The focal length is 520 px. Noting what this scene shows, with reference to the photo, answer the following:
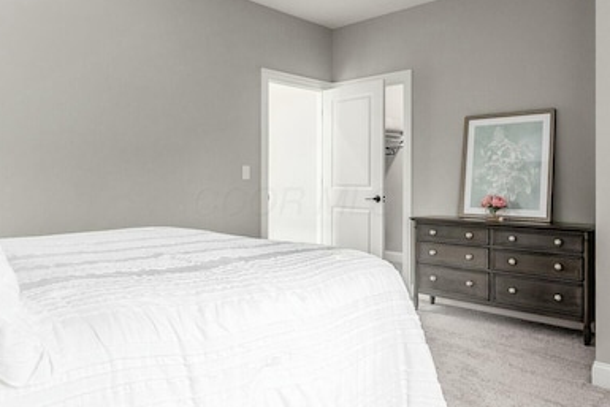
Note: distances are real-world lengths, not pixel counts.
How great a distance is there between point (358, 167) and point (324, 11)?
1562 millimetres

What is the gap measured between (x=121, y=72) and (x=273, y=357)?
3.15m

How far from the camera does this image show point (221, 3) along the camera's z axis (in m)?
4.47

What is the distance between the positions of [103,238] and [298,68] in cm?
336

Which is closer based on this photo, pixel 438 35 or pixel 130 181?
pixel 130 181

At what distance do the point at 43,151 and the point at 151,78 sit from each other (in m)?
1.01

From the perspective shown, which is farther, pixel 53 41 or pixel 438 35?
pixel 438 35

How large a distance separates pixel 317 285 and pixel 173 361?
521 mm

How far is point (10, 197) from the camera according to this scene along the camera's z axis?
3.23m

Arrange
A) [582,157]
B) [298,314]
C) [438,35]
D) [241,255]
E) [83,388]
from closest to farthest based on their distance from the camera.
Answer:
[83,388], [298,314], [241,255], [582,157], [438,35]

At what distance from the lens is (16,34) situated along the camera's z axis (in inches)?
129

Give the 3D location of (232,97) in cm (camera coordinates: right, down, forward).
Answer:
(-65, -94, 456)

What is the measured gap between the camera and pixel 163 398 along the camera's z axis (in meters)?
1.02

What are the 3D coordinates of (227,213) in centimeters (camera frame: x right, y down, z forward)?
(-68, 8, 452)

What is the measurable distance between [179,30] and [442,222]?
8.61ft

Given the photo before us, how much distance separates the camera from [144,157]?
3.95 metres

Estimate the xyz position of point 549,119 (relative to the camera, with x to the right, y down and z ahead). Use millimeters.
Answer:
(1903, -657, 4093)

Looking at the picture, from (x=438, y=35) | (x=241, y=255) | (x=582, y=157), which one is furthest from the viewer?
(x=438, y=35)

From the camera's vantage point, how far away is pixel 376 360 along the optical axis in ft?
5.05

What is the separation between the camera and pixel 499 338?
3660mm

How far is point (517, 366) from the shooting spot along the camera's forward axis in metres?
3.10

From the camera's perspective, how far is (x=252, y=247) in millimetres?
2026
